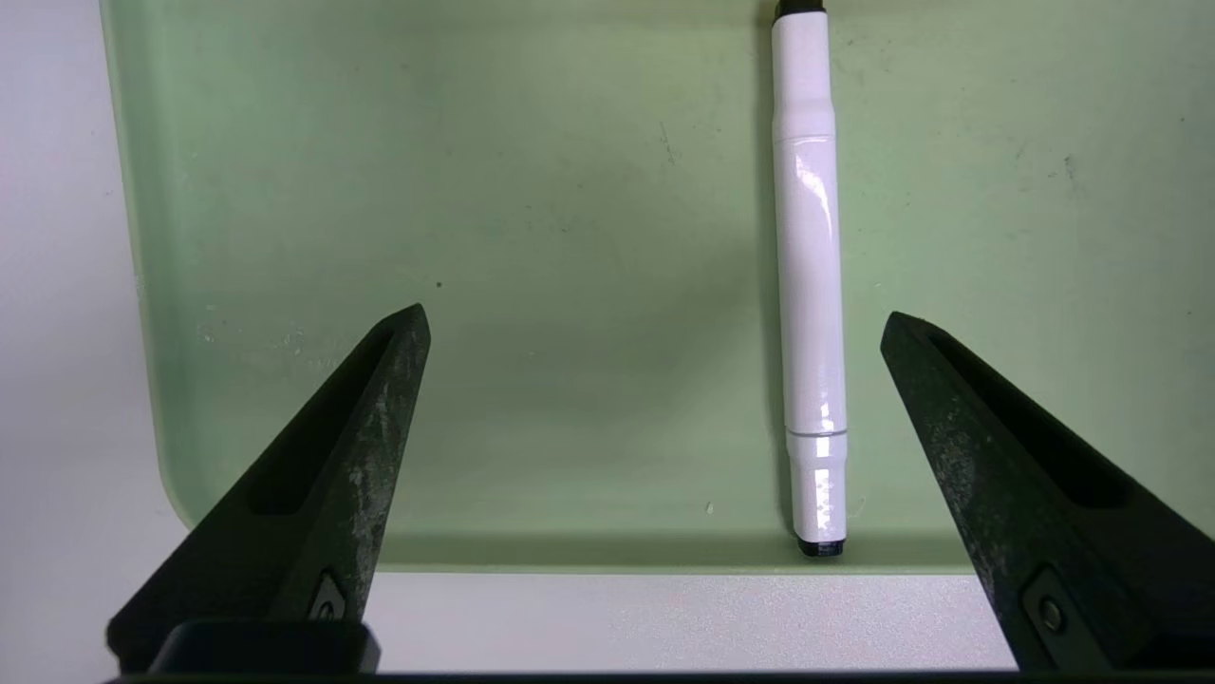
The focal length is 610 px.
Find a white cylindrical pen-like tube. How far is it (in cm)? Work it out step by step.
Location: (803, 112)
Endpoints: (779, 279), (840, 276)
Size in the image = √((840 - 779)² + (279 - 276)²) = 61 px
Real size ≈ 1.6 cm
Depth = focal length · real size / size in the image = 610 · 1.6 / 61 = 16.0 cm
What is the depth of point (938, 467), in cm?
10.3
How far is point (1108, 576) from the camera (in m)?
0.066
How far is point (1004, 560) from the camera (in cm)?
8.5
